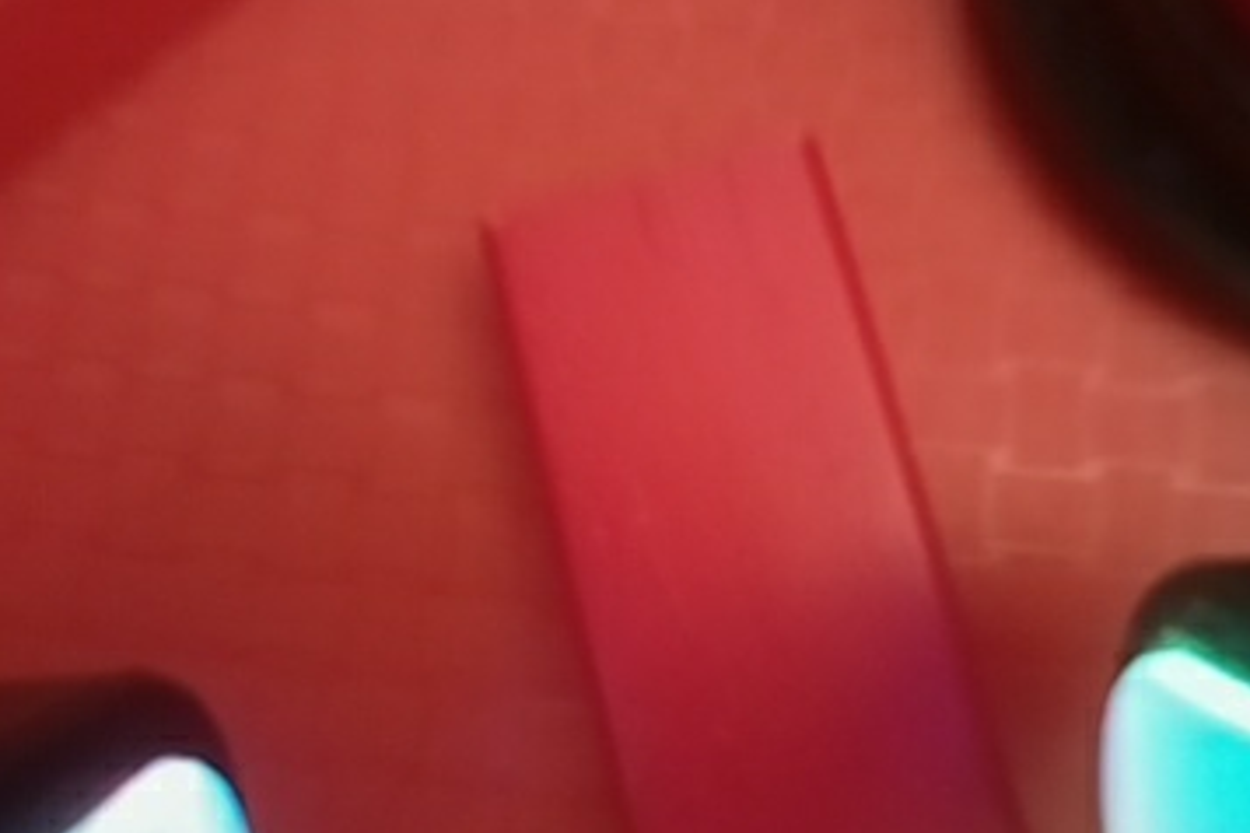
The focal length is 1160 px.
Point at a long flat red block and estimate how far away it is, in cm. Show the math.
Location: (751, 635)
Opposite edges: (610, 728), (951, 635)
Size in pixels = √((951 - 610)² + (728 - 635)²) = 353 px
Real size ≈ 2.7 cm
Depth = focal length × real size / size in pixels = 1160 × 2.7 / 353 = 8.9 cm
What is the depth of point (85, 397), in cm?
10.7
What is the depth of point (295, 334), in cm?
10.7
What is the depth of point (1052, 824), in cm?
9.7
